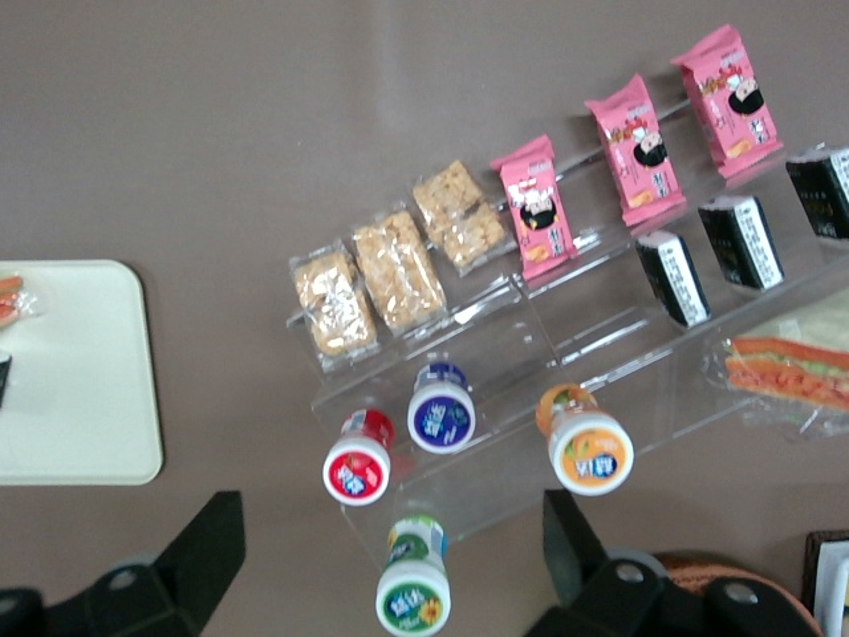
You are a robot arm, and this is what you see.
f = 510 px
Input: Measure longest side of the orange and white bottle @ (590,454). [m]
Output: about 0.091 meters
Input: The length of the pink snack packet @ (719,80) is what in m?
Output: about 0.122 meters
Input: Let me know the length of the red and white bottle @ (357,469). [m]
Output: about 0.088 meters
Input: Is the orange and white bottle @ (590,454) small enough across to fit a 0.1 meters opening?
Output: yes
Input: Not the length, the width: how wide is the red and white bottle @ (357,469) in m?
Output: about 0.050 meters
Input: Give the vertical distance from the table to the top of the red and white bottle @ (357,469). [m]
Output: about 0.171 meters
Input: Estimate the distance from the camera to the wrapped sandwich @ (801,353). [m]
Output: about 0.354 meters
